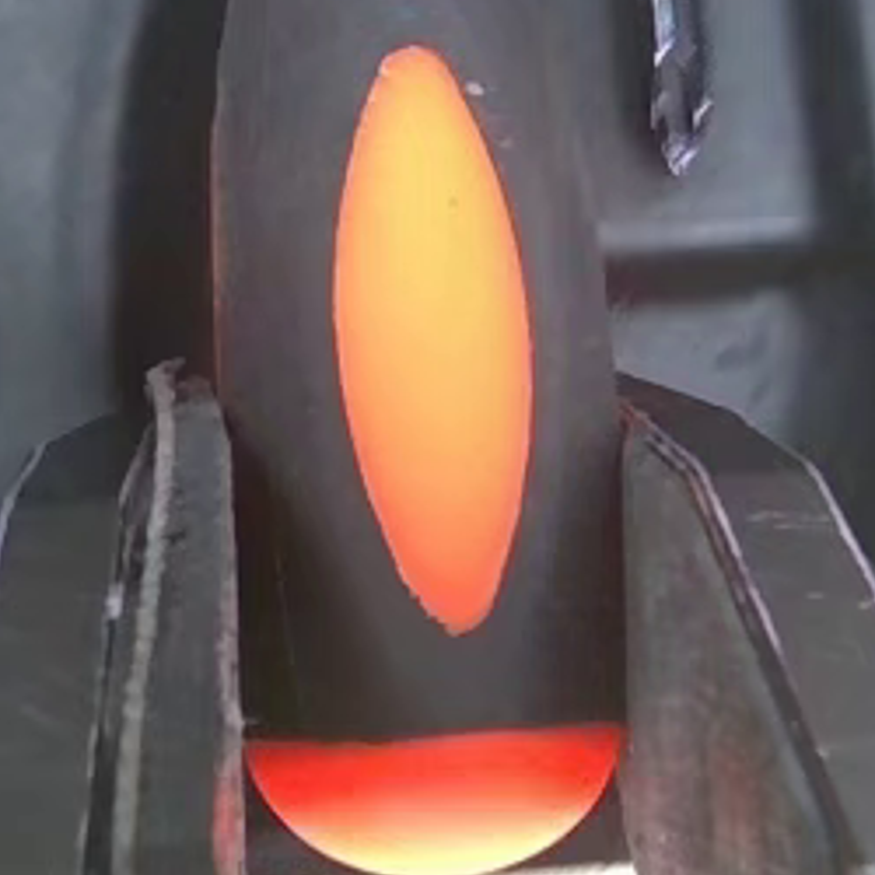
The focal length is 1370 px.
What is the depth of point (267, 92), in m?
0.088
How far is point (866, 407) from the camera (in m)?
0.115
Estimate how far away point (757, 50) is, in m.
0.118
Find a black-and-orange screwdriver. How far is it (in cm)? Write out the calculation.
Pixel: (428, 64)
Edge pixels: (215, 160), (572, 150)
Size in the image = √((572 − 215)² + (160 − 150)²) = 357 px
Real size ≈ 2.3 cm
Depth = focal length × real size ÷ size in the image = 1370 × 2.3 ÷ 357 = 8.8 cm
